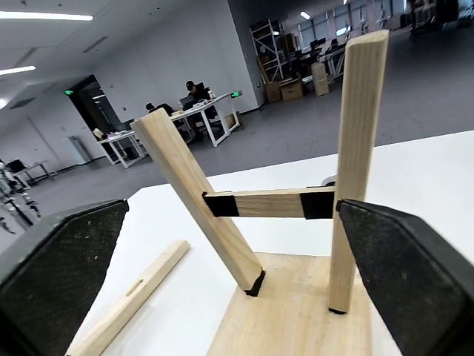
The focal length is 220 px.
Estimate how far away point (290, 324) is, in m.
0.208
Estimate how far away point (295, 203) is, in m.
0.183
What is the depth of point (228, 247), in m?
0.238
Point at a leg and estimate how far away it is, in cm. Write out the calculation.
Pixel: (164, 142)
Endpoints: (146, 116), (258, 287)
Span in pixels = sqrt((258 - 146)**2 + (287 - 116)**2) = 204 px
Physical span ~ 21.3 cm
Distance = focal length * physical span / span in pixels = 220 * 21.3 / 204 = 23.0 cm
